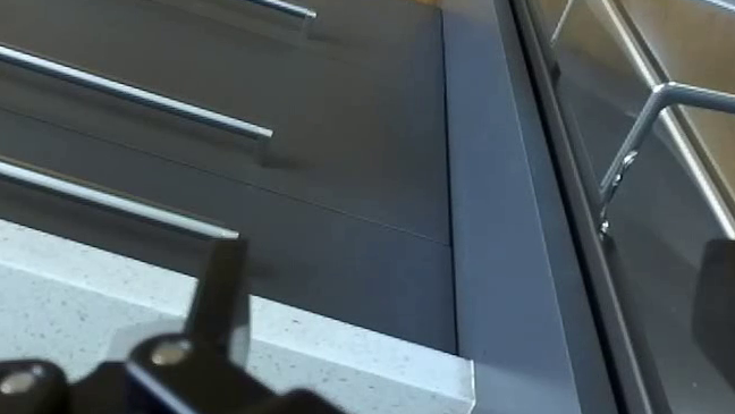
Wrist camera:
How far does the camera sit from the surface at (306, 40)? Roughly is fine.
About 98 centimeters.
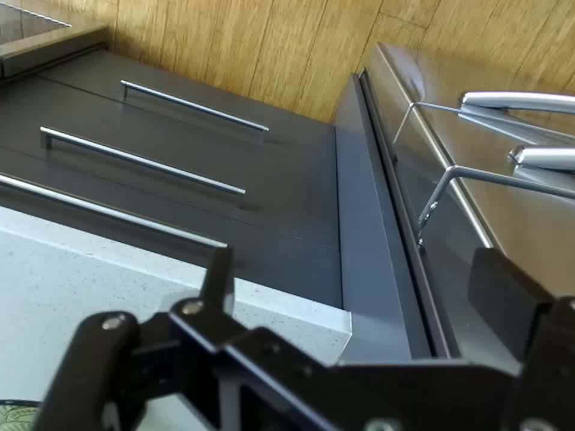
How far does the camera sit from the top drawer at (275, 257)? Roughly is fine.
About 63 centimeters.
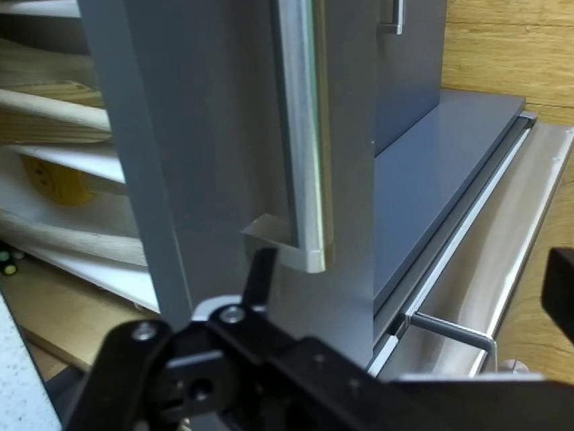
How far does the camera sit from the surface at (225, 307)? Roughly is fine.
About 12 centimeters.
